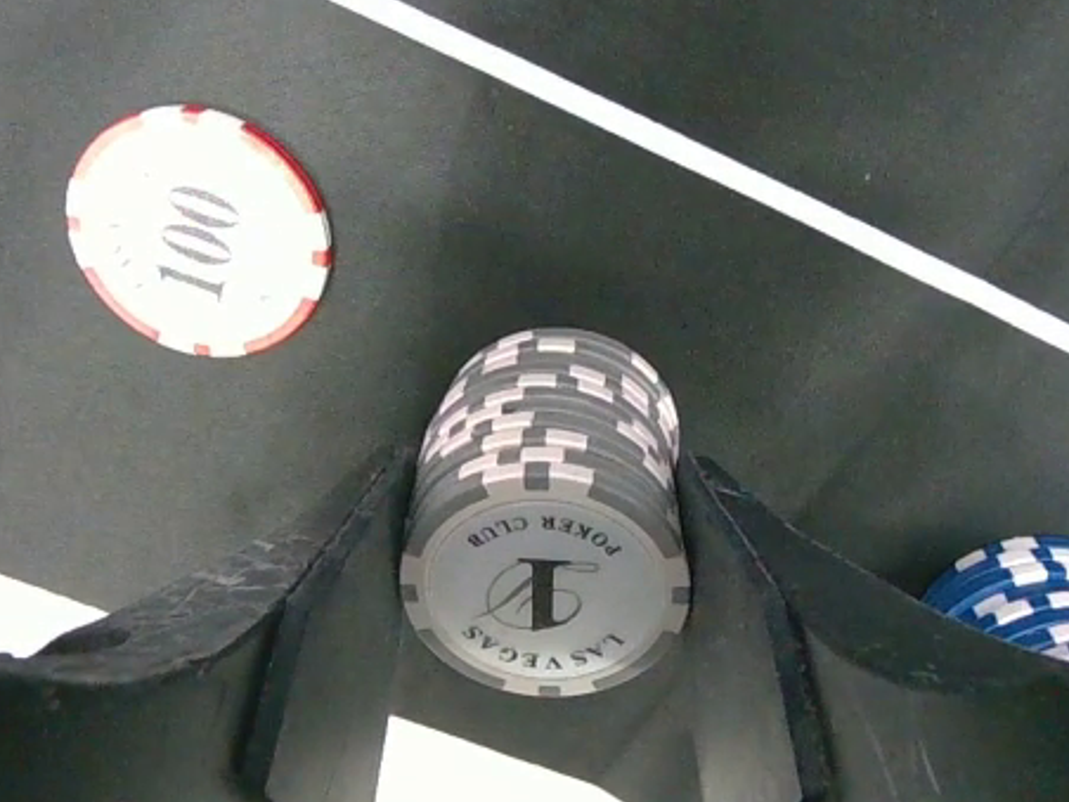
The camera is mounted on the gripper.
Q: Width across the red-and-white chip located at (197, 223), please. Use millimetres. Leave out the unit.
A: 40
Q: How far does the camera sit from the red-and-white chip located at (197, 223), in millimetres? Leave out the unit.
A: 140
